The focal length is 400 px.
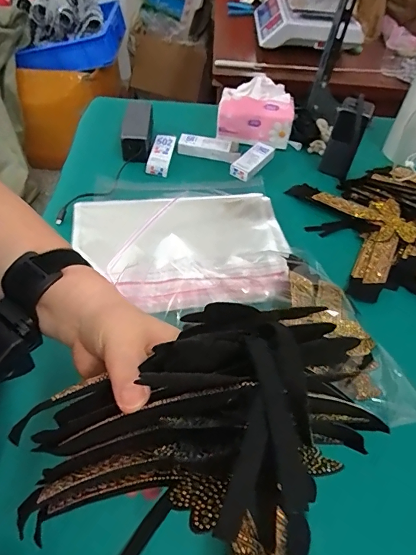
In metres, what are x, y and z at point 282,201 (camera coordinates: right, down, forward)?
(0.134, -0.136, 0.718)

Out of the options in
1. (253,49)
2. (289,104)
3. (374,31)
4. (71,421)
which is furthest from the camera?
(253,49)

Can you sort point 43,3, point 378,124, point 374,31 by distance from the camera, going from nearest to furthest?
1. point 374,31
2. point 378,124
3. point 43,3

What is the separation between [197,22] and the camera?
188.2 centimetres

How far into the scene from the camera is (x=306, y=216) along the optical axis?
2.286ft

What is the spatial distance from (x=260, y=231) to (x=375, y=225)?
18.8 centimetres

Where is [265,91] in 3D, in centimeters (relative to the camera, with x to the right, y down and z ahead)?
(11.3, -36.5, 78.7)

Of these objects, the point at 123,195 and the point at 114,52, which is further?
the point at 114,52

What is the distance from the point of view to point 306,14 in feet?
3.588

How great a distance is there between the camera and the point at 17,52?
1.561 m

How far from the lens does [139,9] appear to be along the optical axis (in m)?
1.937

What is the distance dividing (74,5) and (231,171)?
1.372 metres

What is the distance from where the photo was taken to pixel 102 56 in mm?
1588

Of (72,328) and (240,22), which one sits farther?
(240,22)

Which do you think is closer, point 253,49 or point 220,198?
point 220,198

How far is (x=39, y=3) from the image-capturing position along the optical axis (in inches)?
62.53

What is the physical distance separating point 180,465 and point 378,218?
0.573 metres

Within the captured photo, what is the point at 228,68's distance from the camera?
3.535 ft

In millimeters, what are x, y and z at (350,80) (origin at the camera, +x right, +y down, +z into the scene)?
(403, -554, 1129)

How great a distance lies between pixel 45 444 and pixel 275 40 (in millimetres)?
1257

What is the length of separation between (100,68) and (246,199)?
1.250 metres

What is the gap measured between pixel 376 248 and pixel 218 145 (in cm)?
35.6

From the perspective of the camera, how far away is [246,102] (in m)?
0.785
